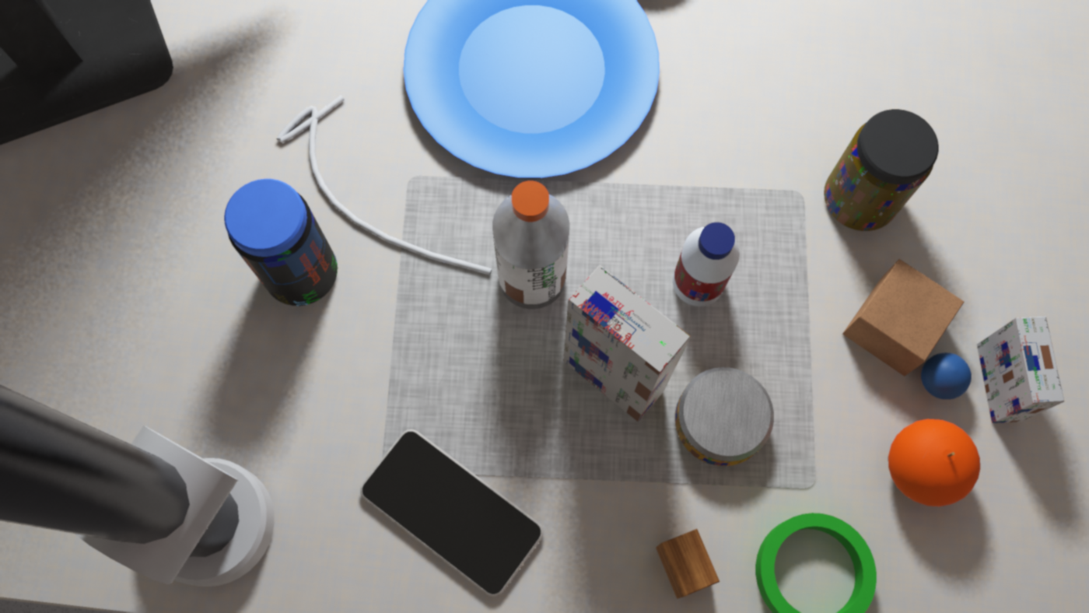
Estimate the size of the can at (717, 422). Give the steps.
Real size ≈ 8.8 cm
Edge pixels: (689, 451), (758, 382)
Size in the image = sqrt((758 - 689)^2 + (451 - 382)^2) = 98 px
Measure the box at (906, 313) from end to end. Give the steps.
Real size ≈ 8.5 cm
Edge pixels: (876, 357), (930, 279)
Size in the image = sqrt((930 - 876)^2 + (357 - 279)^2) = 95 px
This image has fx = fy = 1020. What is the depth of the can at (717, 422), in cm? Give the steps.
Distance = focal length * real size / size in the image = 1020 * 8.8 / 98 = 91.6 cm
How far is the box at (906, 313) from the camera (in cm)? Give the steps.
Distance = focal length * real size / size in the image = 1020 * 8.5 / 95 = 91.3 cm
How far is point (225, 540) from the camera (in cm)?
85.3
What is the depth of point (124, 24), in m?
1.051
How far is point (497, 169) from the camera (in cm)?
99.3
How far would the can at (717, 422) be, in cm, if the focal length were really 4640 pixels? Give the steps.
Distance = focal length * real size / size in the image = 4640 * 8.8 / 98 = 416.7 cm
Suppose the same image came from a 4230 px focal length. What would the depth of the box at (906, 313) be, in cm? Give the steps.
Distance = focal length * real size / size in the image = 4230 * 8.5 / 95 = 378.5 cm
